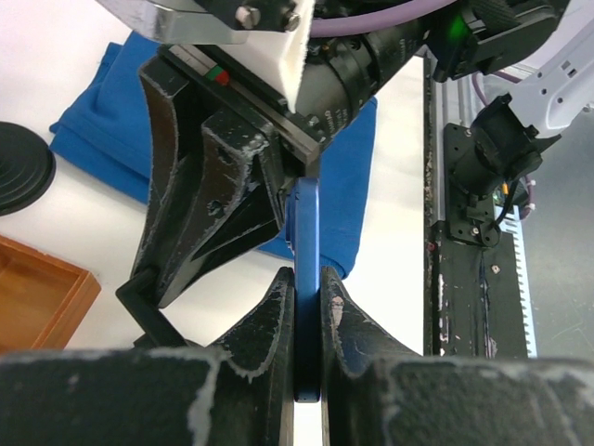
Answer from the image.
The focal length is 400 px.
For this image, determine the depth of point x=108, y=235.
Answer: 43 cm
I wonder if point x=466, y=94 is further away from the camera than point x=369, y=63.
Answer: yes
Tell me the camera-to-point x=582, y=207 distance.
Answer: 59 cm
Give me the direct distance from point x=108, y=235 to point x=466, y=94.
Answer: 58 cm
